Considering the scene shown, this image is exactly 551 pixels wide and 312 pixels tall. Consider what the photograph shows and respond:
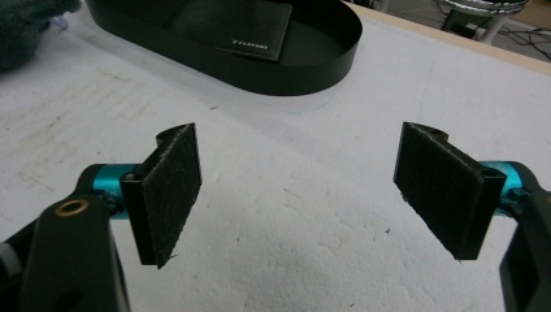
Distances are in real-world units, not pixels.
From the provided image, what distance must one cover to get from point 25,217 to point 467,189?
20.6 centimetres

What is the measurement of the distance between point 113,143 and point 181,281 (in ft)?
0.352

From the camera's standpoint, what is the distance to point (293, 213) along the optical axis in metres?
0.168

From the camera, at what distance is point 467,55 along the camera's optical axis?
299mm

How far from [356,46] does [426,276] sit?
0.182 metres

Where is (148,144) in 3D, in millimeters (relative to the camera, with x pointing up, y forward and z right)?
(7, 192, -86)

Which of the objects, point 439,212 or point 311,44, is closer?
point 439,212

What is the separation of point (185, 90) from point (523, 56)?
0.363 m

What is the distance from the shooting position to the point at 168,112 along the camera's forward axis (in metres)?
0.212

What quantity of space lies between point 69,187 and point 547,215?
21.2 centimetres

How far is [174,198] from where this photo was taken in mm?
87

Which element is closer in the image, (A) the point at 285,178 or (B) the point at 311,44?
(A) the point at 285,178

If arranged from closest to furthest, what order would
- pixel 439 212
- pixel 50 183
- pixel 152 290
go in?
pixel 439 212 < pixel 152 290 < pixel 50 183

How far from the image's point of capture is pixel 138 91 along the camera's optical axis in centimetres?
22.5

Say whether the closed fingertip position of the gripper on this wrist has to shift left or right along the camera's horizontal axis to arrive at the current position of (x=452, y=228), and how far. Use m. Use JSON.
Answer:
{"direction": "right", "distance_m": 0.042}

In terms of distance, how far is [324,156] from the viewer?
197 millimetres

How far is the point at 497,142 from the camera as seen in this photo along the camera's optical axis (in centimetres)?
21.9

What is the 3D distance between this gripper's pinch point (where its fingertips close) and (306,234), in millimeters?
62

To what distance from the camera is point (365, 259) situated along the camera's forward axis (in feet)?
0.504

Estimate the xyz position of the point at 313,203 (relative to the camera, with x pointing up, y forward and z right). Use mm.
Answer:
(-29, 173, 24)

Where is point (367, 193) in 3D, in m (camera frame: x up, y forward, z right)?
(-0.024, 0.181, 0.059)

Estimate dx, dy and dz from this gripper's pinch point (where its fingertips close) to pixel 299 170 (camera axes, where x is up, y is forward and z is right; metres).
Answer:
(-0.004, 0.075, 0.007)

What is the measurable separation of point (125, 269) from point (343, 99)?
0.194 metres

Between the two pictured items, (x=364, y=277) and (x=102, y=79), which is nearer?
(x=364, y=277)

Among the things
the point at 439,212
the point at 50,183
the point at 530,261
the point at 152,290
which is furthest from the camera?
the point at 50,183

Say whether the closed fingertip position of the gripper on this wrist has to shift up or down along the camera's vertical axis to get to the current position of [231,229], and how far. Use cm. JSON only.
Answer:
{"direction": "down", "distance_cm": 3.5}

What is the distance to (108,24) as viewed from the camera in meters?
0.264
